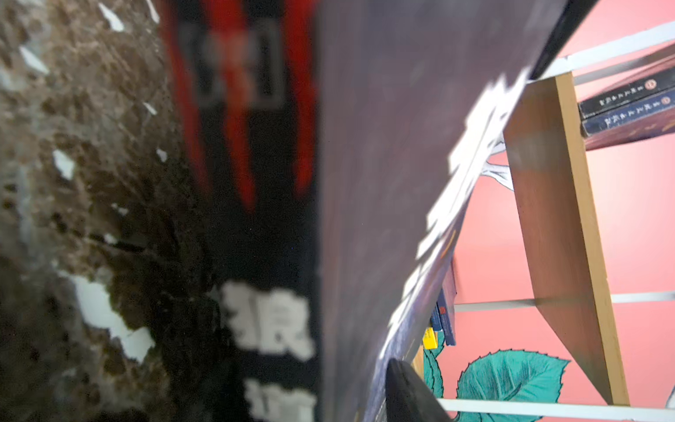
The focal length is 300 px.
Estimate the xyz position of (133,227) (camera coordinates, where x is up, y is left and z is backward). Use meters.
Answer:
(-0.005, 0.065, -0.088)

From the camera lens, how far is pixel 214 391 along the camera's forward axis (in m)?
0.074

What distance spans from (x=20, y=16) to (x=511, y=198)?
655 mm

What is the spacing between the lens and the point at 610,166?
0.549 metres

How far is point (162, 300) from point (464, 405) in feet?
1.078

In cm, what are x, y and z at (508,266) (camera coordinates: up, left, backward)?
(-9.9, -32.3, -60.7)

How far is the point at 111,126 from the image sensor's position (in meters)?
0.086

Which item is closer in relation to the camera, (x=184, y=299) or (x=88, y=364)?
(x=88, y=364)

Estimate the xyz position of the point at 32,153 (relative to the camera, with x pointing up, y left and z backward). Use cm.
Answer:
(1.3, 7.6, -6.6)

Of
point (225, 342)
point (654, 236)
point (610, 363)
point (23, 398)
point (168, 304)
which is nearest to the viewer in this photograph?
point (23, 398)

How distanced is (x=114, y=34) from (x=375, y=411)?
0.148m

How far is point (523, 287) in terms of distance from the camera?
60.7 cm

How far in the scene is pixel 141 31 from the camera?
10.4 cm

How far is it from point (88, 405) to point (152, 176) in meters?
0.064

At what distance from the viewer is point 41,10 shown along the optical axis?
0.239ft

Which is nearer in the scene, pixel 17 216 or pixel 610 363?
pixel 17 216

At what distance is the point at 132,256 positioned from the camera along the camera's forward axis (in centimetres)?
8.6

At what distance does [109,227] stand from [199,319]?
4.5 cm

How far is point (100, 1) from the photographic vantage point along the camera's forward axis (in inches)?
3.54

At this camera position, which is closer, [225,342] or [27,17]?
[27,17]

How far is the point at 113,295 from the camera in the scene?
7.9cm

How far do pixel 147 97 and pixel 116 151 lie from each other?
0.026 meters

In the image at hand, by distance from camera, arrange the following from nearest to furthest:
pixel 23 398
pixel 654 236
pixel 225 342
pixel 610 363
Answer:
pixel 23 398
pixel 225 342
pixel 610 363
pixel 654 236
